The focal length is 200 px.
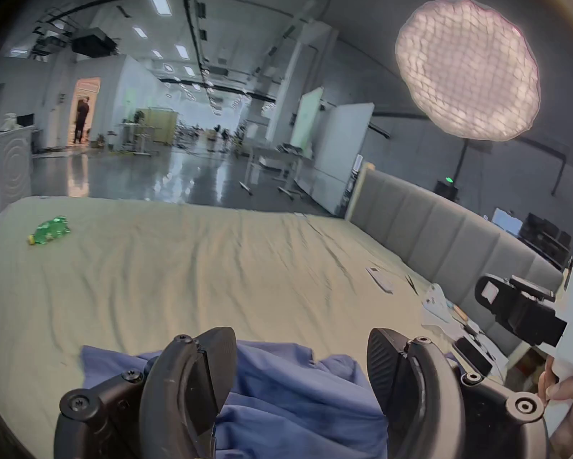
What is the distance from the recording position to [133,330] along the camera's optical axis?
0.269 meters

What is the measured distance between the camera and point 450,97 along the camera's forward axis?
0.731m

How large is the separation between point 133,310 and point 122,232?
1.132 feet

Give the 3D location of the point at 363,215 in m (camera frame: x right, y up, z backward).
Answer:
(0.441, 0.085, -1.115)

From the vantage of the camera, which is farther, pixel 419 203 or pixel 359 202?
pixel 359 202

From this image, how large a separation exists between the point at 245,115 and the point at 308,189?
4.121 m

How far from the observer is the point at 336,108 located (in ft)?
10.517

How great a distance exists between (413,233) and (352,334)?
24.84 inches

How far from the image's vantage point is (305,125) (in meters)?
3.740

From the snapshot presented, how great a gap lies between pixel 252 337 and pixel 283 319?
8.8 cm

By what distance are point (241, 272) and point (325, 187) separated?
299.8 centimetres

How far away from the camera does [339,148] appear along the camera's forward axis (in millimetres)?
2990

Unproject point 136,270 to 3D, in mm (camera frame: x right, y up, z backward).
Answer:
(-366, -93, -406)

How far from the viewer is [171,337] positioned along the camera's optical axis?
0.954 ft

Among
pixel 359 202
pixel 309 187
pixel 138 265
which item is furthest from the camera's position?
pixel 309 187

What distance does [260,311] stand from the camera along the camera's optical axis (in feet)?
1.365

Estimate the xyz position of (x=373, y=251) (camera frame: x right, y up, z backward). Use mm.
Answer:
(400, -97, -879)

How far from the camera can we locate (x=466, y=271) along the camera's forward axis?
0.565 m

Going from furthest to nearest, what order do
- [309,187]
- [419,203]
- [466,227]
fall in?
1. [309,187]
2. [419,203]
3. [466,227]

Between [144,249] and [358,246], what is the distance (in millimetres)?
830

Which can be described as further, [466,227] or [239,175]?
[239,175]

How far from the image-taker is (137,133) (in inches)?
161.58

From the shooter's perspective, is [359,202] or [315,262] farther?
[359,202]
